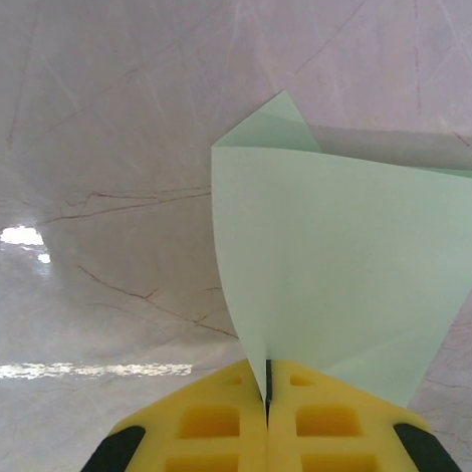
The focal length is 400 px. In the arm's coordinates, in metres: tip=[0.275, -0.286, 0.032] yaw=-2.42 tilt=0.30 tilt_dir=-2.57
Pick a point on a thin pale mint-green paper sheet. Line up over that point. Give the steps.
Thin pale mint-green paper sheet: pixel (351, 260)
Spot straight below the gripper: (255, 351)
Offset right in the picture ~ 0.026 m
Offset up in the picture ~ 0.021 m
Picture right, in the arm's axes = (cos(yaw), sin(yaw)) = (cos(-2.42), sin(-2.42)) = (-0.751, -0.661)
Picture up, in the arm's axes = (-sin(yaw), cos(yaw)) = (0.661, -0.751)
Move = offset right * picture right + offset up * picture up = 0.026 * (-0.751, -0.661) + 0.021 * (0.661, -0.751) = (-0.006, -0.033) m
New position = tip + move = (0.275, -0.286) + (-0.006, -0.033) = (0.269, -0.319) m
Distance to move = sqrt((-0.006)**2 + (-0.033)**2) = 0.034 m
Lined up already (within 0.02 m)? 0.034 >= 0.02, so no
